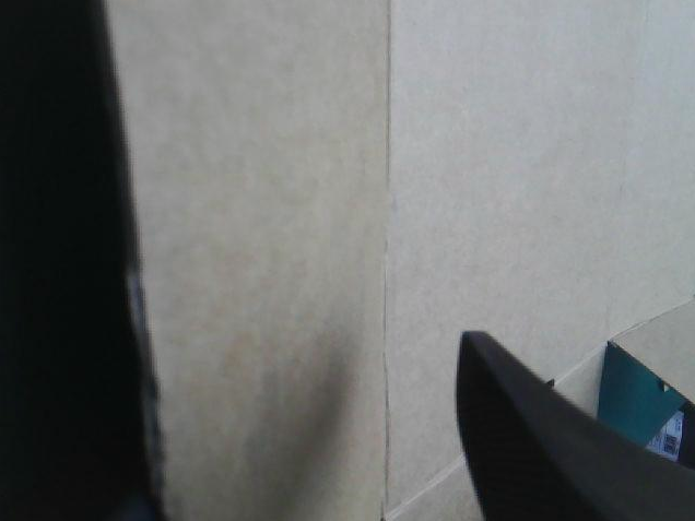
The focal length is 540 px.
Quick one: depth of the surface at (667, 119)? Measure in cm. 31.5 centimetres
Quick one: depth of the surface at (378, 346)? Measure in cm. 17.3 centimetres
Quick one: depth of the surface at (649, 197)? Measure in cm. 32.4 centimetres
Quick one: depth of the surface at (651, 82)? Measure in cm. 28.5 centimetres
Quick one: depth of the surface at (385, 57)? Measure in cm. 13.9 centimetres
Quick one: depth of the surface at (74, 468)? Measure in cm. 7.5 centimetres
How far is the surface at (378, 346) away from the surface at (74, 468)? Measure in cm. 10.9 centimetres
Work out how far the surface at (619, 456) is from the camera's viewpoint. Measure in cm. 7.3 centimetres
